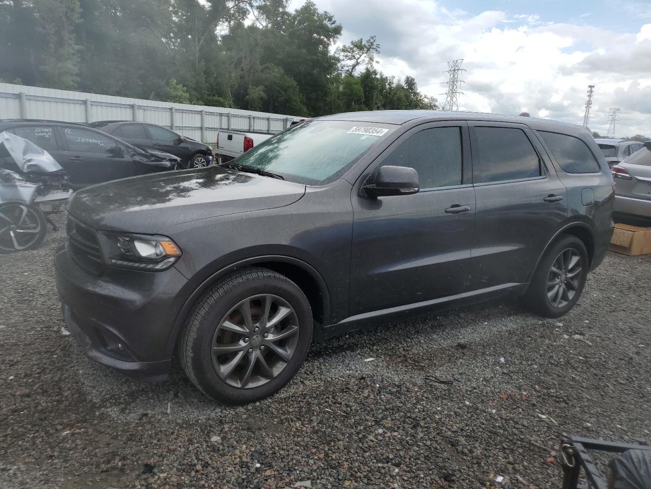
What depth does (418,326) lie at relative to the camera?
14.3ft

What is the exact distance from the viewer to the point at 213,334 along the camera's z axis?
2754 mm

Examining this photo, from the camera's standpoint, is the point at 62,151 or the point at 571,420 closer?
the point at 571,420

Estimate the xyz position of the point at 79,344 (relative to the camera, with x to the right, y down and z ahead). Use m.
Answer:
(-1.39, 0.56, 2.89)

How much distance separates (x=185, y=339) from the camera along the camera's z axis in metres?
2.73

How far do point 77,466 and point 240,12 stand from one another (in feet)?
178

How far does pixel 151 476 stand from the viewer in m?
2.38

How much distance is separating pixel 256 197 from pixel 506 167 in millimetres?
2183

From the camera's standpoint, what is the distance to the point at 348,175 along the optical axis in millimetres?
3307

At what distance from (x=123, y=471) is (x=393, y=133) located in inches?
102

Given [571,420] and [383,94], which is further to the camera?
[383,94]

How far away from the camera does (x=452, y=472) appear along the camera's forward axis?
8.30ft

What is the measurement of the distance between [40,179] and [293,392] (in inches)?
208

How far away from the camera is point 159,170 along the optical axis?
9.62m

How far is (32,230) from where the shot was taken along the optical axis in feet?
20.1

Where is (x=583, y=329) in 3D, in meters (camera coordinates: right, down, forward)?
(2.31, 0.76, 4.59)

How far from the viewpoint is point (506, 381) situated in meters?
3.51

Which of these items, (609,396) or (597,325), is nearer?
(609,396)

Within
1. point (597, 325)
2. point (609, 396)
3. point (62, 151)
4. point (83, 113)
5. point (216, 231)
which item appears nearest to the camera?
point (216, 231)

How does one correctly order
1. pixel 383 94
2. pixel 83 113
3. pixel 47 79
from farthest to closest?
pixel 383 94 → pixel 47 79 → pixel 83 113

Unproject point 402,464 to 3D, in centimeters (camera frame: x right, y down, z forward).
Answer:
(38, 110, 256)

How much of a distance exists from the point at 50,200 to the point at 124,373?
16.0ft

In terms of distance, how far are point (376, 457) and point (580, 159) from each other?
3506 millimetres
